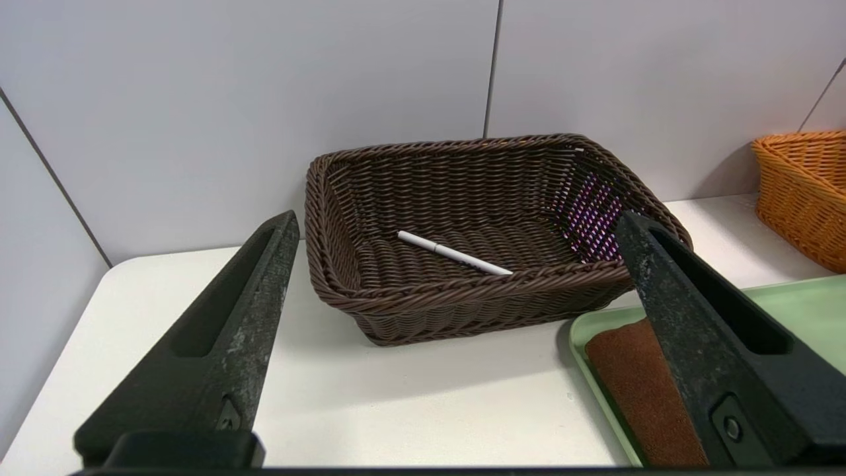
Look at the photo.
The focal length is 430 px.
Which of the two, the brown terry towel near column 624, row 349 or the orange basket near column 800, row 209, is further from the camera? The orange basket
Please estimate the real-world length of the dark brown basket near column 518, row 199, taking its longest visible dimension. 29.6cm
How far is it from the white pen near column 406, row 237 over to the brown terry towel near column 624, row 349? 23.3cm
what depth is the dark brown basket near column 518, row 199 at 48.1cm
